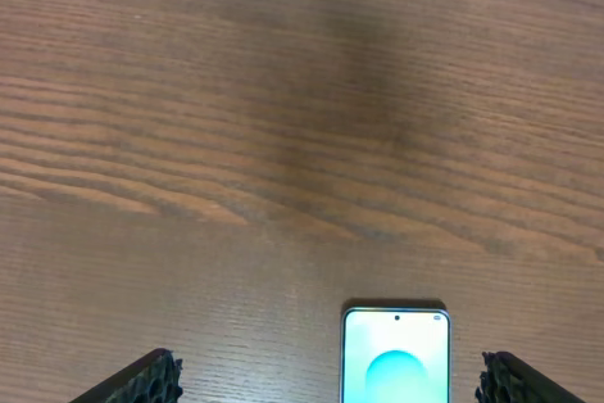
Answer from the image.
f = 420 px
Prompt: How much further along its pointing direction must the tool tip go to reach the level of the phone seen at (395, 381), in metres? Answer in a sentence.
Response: Along the gripper's pointing direction, the phone seen at (395, 381) lies ahead of the fingertips by 0.122 metres.

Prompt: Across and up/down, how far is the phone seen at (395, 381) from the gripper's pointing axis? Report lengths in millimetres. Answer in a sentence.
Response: In the gripper's own frame, pointing the fingers straight at the phone seen at (395, 381) calls for a shift of 42 millimetres to the right and 130 millimetres down.

